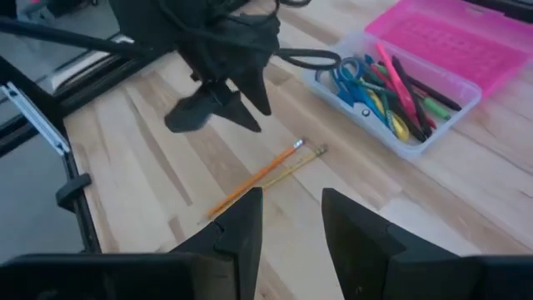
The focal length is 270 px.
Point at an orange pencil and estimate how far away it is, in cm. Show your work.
Location: (289, 151)
Endpoints: (206, 217), (303, 140)
Size in the image = √((303 − 206)² + (217 − 140)²) = 124 px
Actual size ≈ 17.7 cm
Depth = focal length × actual size ÷ size in the image = 270 × 17.7 ÷ 124 = 38.5 cm
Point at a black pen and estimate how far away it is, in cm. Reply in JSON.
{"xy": [420, 115], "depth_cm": 35.7}
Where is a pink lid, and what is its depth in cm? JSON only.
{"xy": [455, 33], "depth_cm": 43.9}
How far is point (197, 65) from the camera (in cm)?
28.3
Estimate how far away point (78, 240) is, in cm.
39.9
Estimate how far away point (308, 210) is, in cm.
34.5
